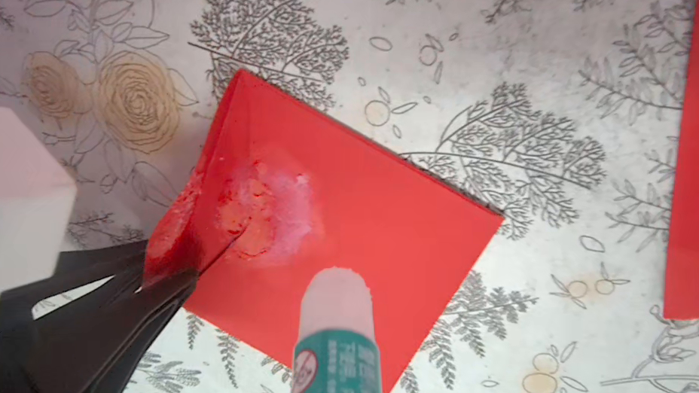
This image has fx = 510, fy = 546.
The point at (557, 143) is 0.0 cm above the table.
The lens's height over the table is 16.9 cm.
